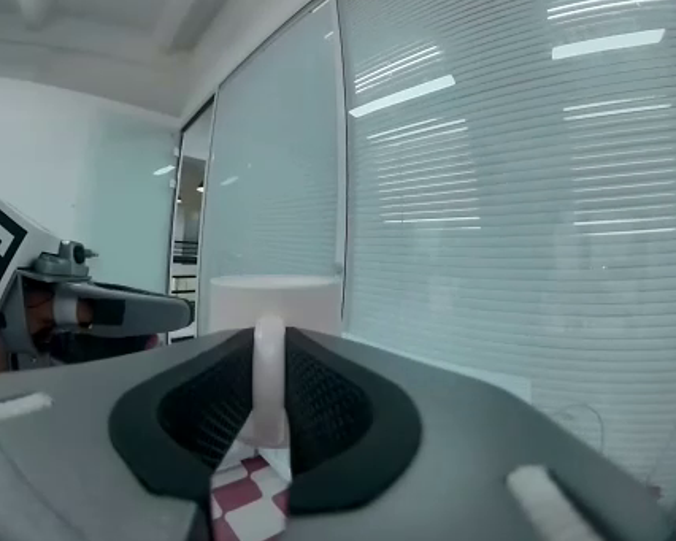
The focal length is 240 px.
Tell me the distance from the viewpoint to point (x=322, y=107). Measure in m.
0.752 m.
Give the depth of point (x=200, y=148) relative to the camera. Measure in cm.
212.0 cm.
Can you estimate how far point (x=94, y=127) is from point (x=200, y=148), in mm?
1196 mm.
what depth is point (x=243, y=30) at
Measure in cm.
110.6 cm.
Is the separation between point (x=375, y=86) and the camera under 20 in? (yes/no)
No.
